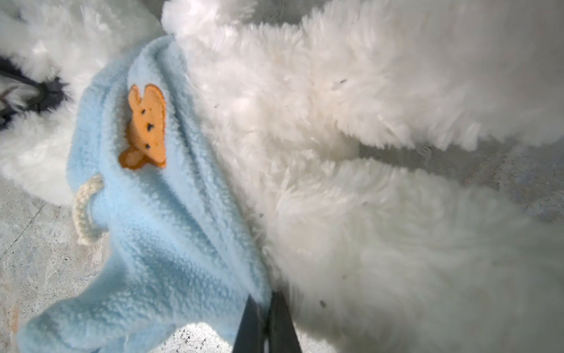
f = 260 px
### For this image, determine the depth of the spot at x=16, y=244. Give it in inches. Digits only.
8.9

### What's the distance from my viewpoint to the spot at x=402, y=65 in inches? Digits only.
3.5

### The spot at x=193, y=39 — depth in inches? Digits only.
4.1

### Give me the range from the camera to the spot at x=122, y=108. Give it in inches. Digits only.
4.3

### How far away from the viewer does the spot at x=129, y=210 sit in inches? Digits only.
4.0

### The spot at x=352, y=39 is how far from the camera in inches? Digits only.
3.7

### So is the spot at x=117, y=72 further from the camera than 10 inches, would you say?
No.

